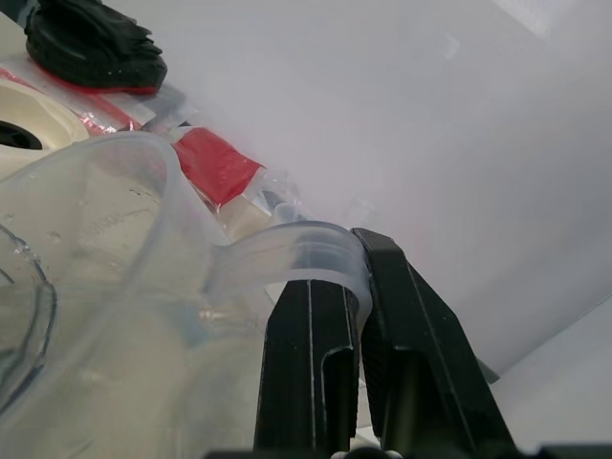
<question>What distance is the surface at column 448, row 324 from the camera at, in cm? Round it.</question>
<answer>6 cm</answer>
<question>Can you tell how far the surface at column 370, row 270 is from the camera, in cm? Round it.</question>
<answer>7 cm</answer>
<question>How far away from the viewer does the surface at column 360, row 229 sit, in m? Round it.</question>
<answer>0.09 m</answer>
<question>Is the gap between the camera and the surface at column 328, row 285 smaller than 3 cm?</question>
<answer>Nope</answer>
